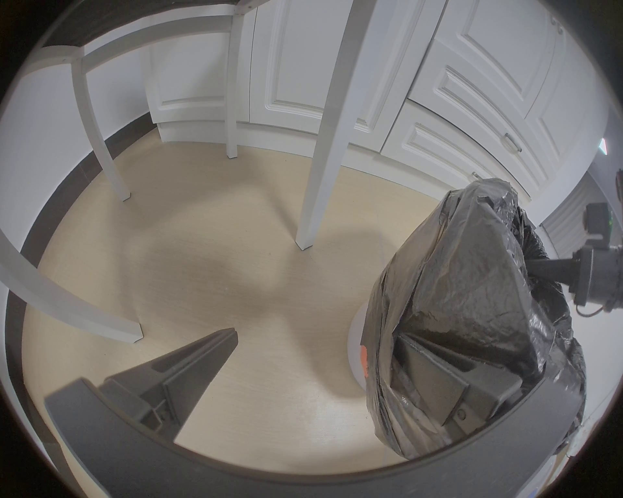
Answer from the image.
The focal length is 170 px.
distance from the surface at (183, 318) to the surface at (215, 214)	0.210 m.
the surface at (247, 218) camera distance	0.326 m.
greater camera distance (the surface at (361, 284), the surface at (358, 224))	The surface at (358, 224).
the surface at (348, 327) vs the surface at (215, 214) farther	The surface at (215, 214).
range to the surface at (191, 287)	0.233 m.
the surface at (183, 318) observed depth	0.205 m.
